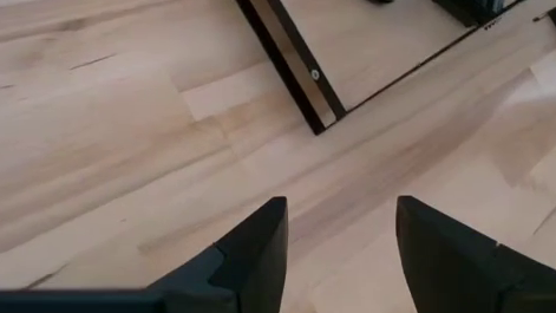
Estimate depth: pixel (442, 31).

32 centimeters

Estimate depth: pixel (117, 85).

25 centimeters

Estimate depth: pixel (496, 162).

37 centimeters

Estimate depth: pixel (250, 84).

29 centimeters

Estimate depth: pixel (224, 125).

27 centimeters

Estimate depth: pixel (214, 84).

28 centimeters

